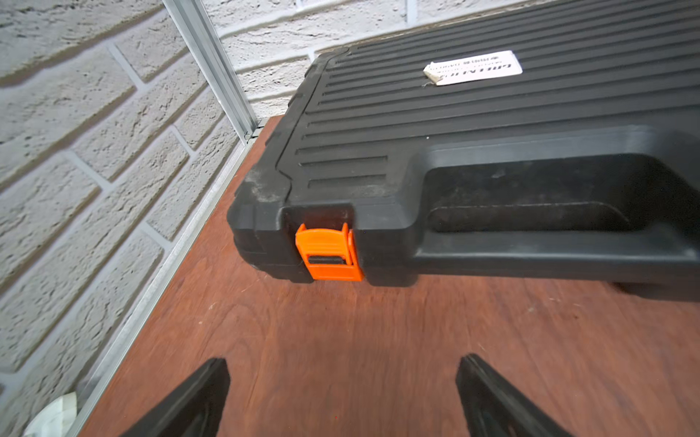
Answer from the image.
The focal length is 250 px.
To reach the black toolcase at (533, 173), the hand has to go right.
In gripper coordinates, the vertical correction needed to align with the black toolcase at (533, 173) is 50 millimetres up.
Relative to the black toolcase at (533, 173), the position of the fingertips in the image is lower.
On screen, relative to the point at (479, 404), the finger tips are higher.
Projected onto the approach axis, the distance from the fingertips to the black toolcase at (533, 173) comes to 69 millimetres.
